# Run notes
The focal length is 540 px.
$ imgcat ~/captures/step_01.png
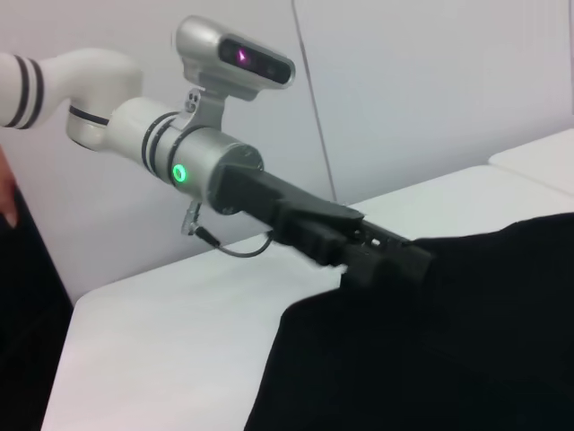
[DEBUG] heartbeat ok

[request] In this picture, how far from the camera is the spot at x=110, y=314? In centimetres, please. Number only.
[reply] 64.4
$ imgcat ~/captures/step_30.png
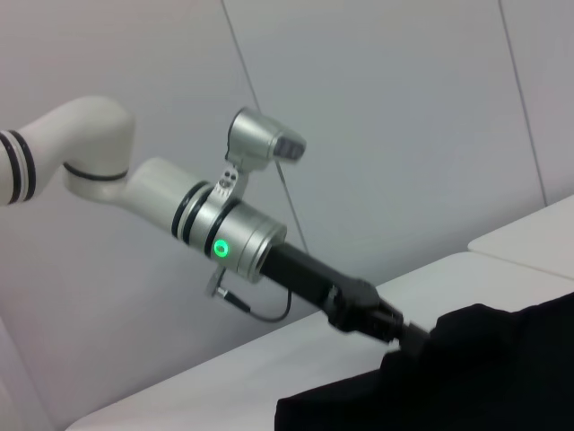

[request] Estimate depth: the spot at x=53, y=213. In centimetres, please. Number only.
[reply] 70.5
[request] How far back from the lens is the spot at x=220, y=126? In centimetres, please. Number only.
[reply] 75.2
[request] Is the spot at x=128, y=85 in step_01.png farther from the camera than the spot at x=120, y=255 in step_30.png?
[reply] nope
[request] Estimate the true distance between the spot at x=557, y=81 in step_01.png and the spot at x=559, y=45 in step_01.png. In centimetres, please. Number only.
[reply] 5.1
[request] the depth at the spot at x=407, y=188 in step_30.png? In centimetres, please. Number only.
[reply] 83.0
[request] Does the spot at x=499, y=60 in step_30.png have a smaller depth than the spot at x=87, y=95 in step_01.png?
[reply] nope
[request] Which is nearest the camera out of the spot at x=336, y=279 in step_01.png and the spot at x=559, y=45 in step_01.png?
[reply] spot at x=336, y=279 in step_01.png
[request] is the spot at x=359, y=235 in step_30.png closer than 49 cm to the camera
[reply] nope
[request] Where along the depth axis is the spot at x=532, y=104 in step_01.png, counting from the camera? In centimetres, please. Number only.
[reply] 83.3
